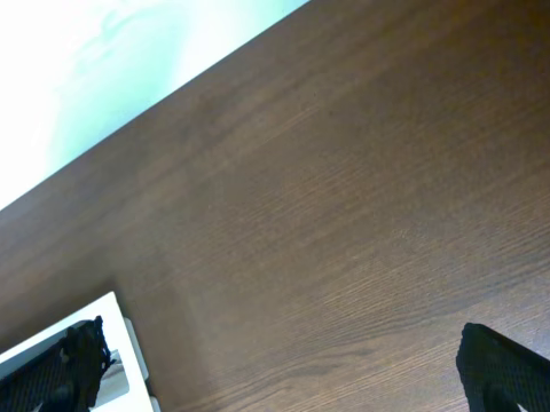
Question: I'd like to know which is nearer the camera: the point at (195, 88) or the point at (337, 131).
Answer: The point at (337, 131)

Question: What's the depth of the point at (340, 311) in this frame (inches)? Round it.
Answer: 16 inches

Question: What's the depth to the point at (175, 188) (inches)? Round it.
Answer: 20 inches

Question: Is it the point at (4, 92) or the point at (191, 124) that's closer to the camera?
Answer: The point at (4, 92)

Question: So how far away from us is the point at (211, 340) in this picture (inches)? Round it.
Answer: 18 inches

